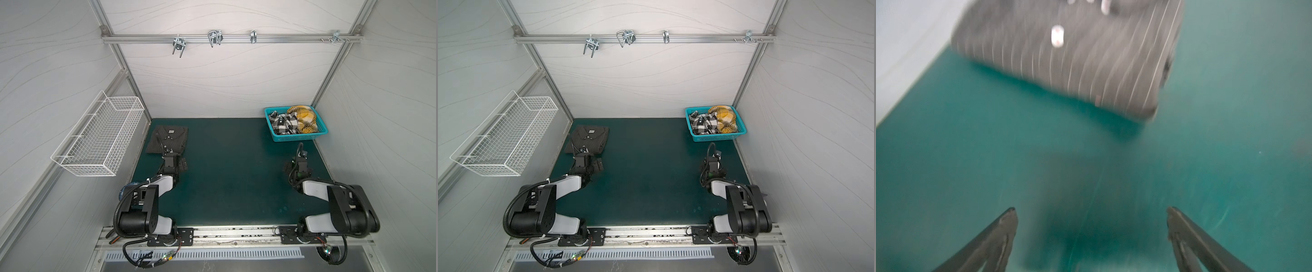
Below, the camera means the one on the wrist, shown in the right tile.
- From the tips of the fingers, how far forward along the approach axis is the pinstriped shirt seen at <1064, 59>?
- about 0.096 m
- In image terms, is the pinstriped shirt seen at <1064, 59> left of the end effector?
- yes
